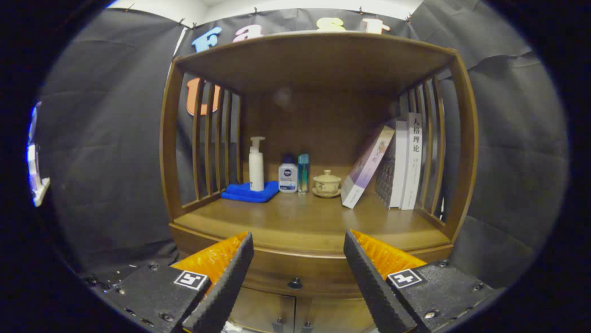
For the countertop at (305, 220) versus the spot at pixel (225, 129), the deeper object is the spot at pixel (225, 129).
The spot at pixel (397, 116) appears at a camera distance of 506 millimetres.
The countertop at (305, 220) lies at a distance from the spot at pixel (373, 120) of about 408 millimetres.
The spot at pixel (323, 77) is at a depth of 403 millimetres.
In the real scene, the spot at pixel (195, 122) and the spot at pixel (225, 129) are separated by 143 millimetres, point to point.
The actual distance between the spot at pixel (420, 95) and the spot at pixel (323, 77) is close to 259 millimetres.
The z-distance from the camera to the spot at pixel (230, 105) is 524 millimetres.
